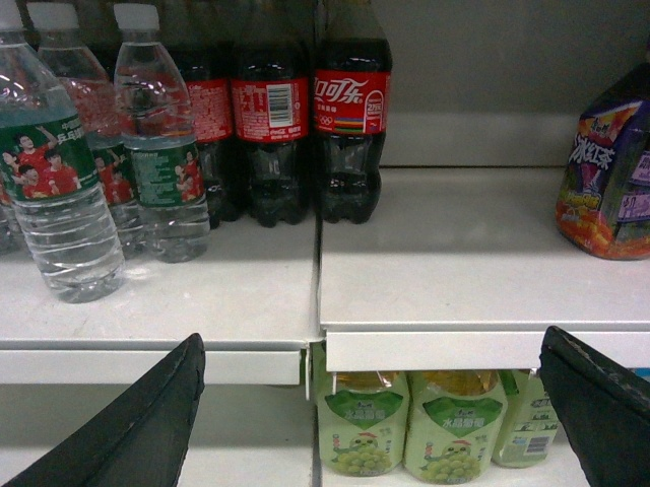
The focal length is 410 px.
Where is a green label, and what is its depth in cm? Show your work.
Location: (48, 162)
Endpoints: (40, 124), (53, 197)
Size in pixels = √((53 − 40)² + (197 − 124)²) = 74 px
Physical size ≈ 5.1 cm
Distance from the camera = focal length × physical size ÷ size in pixels = 410 × 5.1 ÷ 74 = 28.3 cm
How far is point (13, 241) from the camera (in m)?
0.412
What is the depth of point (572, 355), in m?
0.088
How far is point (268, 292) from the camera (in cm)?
36.5
